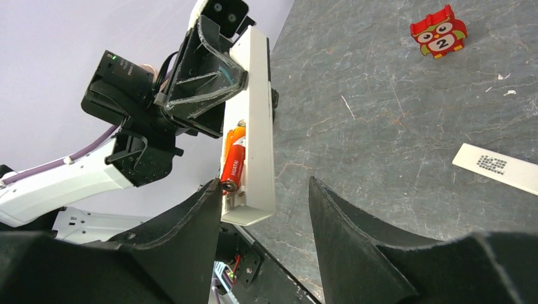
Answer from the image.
<question>Should the hand be moved left or right to match up with the slim white rectangular remote control?</question>
<answer>Right</answer>
<question>camera to the slim white rectangular remote control distance pls
I need it in centimetres.</question>
<answer>28.6 centimetres</answer>
